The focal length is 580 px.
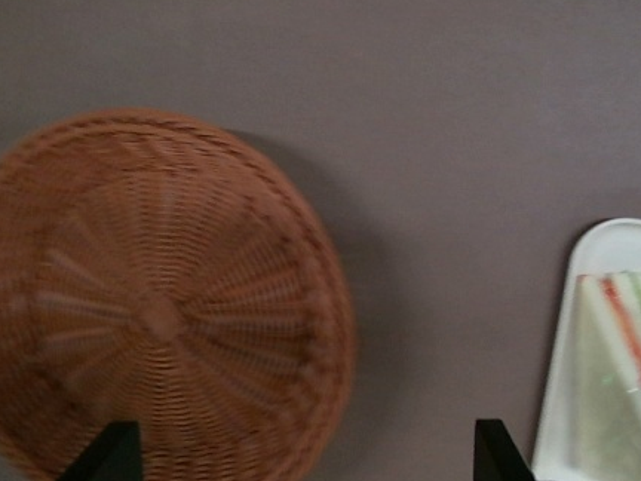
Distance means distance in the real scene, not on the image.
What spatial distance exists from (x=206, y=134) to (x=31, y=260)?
0.607ft

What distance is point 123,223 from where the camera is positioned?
0.437m

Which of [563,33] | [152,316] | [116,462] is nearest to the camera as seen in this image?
[116,462]

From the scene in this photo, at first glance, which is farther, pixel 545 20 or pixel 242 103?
pixel 242 103

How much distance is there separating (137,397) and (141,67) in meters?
0.246

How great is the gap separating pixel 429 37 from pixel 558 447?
0.302 m

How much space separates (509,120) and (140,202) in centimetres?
26.8

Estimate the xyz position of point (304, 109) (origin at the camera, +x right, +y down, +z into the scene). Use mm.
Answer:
(-10, -92, 406)

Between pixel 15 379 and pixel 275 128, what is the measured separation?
271 mm

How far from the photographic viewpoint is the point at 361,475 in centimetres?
44.0

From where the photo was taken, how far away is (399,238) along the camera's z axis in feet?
1.331

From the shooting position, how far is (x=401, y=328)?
416 millimetres

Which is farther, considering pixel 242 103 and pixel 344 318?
pixel 242 103

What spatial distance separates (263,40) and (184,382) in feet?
0.841

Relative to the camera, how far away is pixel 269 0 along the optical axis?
0.400 m

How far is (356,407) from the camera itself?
0.432 metres

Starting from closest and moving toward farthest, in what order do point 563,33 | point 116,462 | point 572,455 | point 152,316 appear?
point 116,462 → point 563,33 → point 572,455 → point 152,316

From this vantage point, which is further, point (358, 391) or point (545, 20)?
point (358, 391)

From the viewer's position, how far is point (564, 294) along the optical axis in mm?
385

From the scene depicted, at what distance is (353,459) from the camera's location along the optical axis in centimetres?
44.0

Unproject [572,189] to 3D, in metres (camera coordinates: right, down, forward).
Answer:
(0.170, -0.035, 0.375)

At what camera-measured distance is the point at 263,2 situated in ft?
1.317

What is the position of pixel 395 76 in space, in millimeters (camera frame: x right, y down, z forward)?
(52, -112, 389)
